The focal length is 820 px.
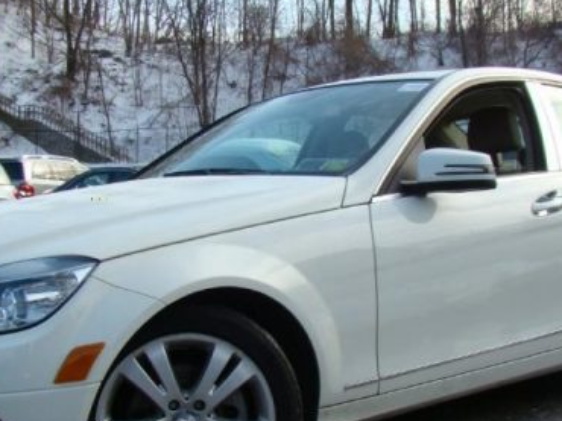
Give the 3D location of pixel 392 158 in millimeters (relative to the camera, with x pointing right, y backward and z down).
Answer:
(442, -3270, -203)

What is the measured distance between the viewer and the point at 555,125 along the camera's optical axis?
13.1 feet

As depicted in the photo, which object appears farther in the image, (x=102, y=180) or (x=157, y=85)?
(x=157, y=85)

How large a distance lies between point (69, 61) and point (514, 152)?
4595 cm

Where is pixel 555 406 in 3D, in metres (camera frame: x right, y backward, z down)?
(1.42, -4.20, 1.01)

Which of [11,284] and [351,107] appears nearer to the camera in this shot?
[11,284]

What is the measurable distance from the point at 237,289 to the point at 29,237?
2.32 ft

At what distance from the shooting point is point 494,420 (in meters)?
3.97

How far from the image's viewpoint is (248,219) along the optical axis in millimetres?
2850

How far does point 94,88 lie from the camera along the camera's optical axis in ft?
153

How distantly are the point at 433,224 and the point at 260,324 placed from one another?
0.84 m

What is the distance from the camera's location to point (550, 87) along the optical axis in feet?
13.5

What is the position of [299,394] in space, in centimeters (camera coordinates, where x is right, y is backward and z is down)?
(7, -282, 64)

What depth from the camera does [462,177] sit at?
10.5 feet

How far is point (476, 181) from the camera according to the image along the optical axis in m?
3.22

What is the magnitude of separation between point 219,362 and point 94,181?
35.5ft

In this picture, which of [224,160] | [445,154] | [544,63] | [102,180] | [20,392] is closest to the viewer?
[20,392]

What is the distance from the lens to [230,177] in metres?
3.40

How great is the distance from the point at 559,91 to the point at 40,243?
9.02 ft

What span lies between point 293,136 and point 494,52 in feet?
135

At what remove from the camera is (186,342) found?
2656mm

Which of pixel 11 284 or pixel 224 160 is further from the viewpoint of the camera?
pixel 224 160

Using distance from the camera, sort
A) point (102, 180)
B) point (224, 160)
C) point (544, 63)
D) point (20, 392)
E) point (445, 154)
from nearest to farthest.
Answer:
point (20, 392), point (445, 154), point (224, 160), point (102, 180), point (544, 63)
